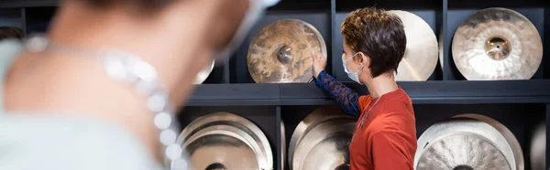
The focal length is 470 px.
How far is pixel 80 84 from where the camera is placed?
235 millimetres

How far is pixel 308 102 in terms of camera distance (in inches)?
93.4

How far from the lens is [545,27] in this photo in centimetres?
262

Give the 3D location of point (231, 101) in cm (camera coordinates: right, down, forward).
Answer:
(-22, 9, 241)

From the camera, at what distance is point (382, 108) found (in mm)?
1736

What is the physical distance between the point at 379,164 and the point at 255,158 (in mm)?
1147

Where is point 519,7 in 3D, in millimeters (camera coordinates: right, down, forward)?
(1369, -434, 2650)

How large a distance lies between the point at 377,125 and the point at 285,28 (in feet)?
3.48

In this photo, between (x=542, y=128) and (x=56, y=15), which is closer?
(x=56, y=15)

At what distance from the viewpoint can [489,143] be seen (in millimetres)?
2494

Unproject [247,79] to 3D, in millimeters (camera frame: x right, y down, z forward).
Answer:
(-159, -35, 2789)

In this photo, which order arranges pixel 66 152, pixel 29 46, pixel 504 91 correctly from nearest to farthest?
pixel 66 152 → pixel 29 46 → pixel 504 91

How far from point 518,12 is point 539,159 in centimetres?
82

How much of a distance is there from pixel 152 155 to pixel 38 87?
67 millimetres

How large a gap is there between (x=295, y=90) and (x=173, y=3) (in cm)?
214

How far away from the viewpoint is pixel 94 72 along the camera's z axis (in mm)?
238

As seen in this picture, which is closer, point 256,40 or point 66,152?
point 66,152

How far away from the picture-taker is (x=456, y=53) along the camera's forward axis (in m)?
2.51

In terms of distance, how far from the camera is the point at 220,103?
7.91ft

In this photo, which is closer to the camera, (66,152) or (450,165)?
(66,152)

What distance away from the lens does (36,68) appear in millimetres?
246

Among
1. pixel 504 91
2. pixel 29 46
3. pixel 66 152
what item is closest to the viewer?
pixel 66 152

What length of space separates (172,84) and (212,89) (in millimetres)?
2187
